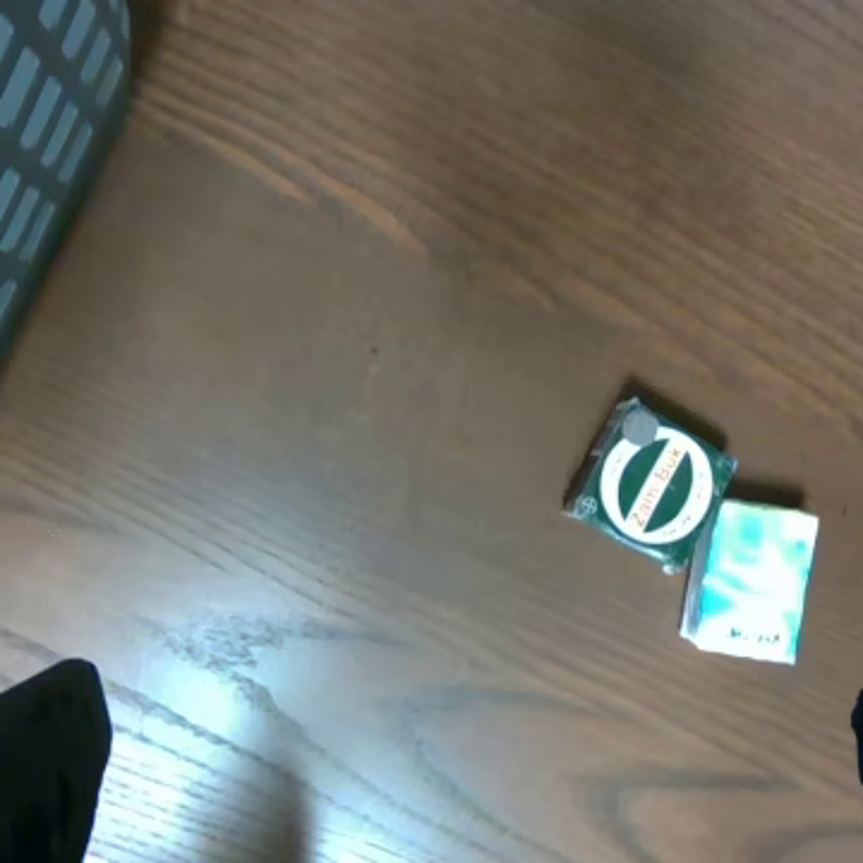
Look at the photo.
If the green packet at (653, 475) were pushed to the right in the image, would it end up nearer the photo's centre? no
Does hugging the right side of the frame give less or more clearance from the green packet at (653, 475) than hugging the left side? less
